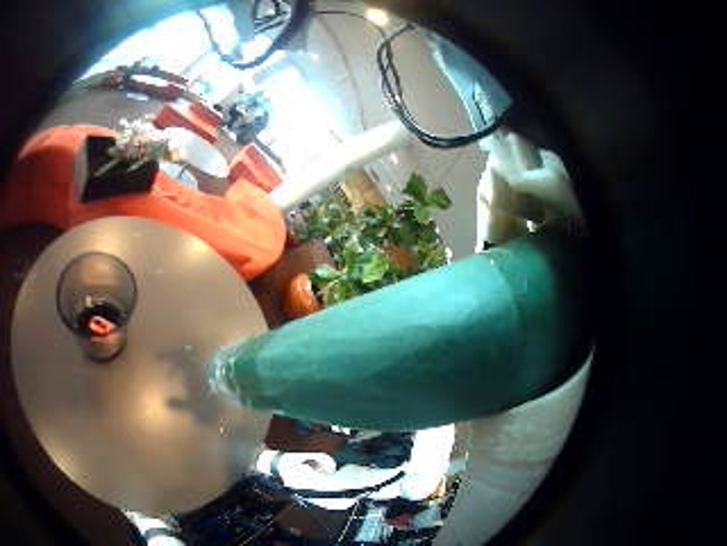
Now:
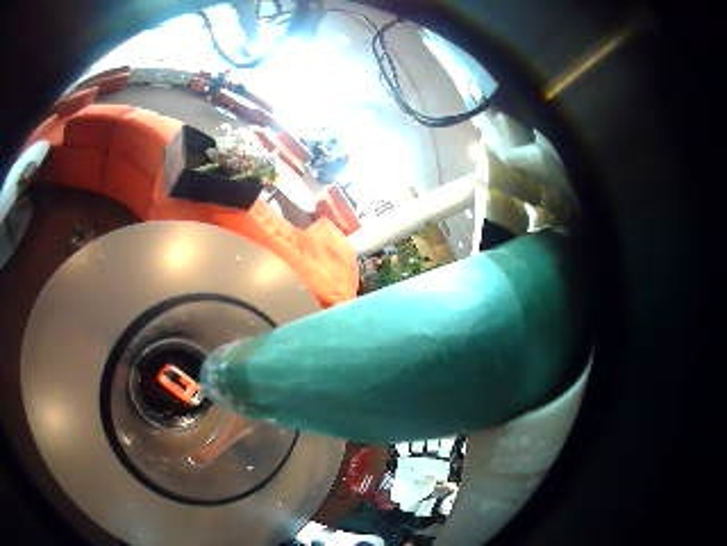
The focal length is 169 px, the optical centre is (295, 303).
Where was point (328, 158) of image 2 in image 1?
[246, 118]
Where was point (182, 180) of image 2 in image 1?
[90, 185]
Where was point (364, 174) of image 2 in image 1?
[286, 129]
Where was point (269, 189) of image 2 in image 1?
[179, 164]
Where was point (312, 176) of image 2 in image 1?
[229, 138]
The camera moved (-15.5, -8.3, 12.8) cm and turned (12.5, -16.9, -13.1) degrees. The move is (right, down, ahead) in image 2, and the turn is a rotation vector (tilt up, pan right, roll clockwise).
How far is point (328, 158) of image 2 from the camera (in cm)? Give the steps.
Match in image 1: (246, 118)
Lens distortion: too large to triangulate
Estimated depth ≈ 436.8 cm
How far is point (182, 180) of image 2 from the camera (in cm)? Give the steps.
Match in image 1: (90, 185)
Lens distortion: too large to triangulate
Estimated depth ≈ 39.8 cm
